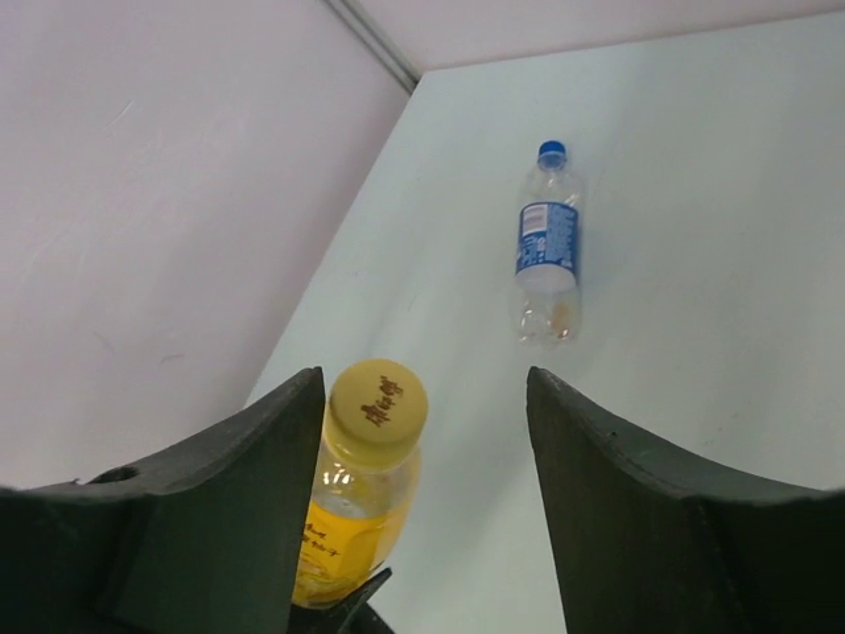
Which do the jaws come closer to, the bottle at pixel <547, 289> or the yellow cap? yellow cap
Along the gripper's pointing direction, how far is the fingertip plane from the blue label in centimeters? Number only. 31.6
Compared with the jaws, is the blue label on the left or the right? right
